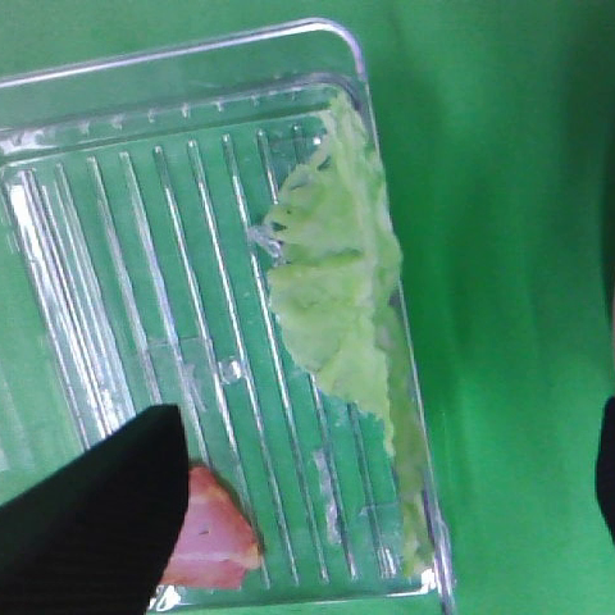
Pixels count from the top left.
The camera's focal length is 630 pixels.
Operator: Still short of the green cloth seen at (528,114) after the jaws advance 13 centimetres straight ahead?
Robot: No
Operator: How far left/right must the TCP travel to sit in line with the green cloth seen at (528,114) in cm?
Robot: Right by 4.2 centimetres
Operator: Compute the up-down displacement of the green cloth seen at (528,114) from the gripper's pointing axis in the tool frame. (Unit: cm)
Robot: Up by 5.2 centimetres
